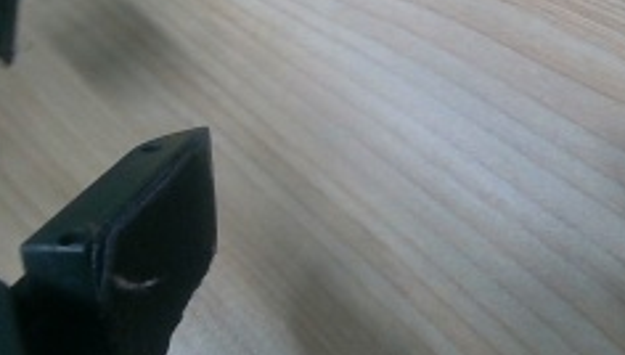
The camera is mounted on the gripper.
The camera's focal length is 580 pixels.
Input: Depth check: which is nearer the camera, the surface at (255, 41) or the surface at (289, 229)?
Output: surface at (289, 229)
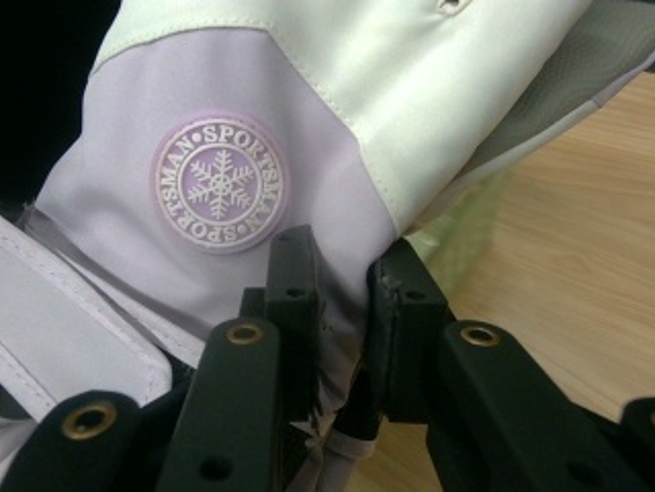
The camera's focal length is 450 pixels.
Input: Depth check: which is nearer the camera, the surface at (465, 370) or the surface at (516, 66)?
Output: surface at (465, 370)
